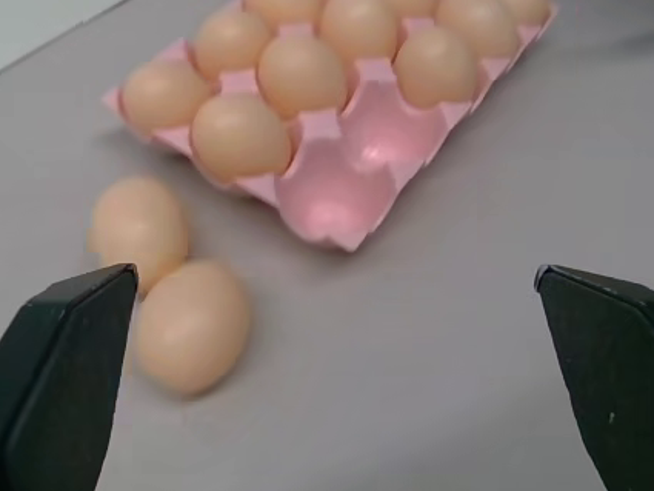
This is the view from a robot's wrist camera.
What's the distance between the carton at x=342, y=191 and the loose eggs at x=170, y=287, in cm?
9.0 centimetres.
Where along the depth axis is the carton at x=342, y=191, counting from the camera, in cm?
25.1 centimetres.
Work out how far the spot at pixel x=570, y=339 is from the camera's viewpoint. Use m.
0.098 metres.
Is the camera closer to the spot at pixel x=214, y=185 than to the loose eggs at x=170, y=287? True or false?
False.
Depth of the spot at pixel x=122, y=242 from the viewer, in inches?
8.2 inches.
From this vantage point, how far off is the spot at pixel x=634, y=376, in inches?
3.2 inches.
